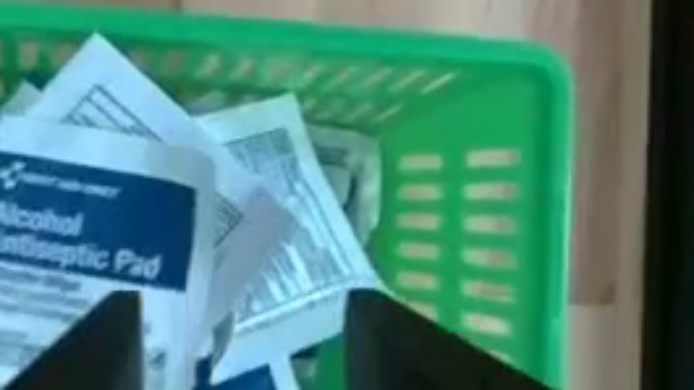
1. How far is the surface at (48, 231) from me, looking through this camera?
139 millimeters
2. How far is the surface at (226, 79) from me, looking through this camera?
172 millimeters
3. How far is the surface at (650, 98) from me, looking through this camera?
250 millimeters
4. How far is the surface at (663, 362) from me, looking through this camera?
242 millimeters
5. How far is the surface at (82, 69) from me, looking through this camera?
144 millimeters
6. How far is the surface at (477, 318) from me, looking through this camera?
192 millimeters
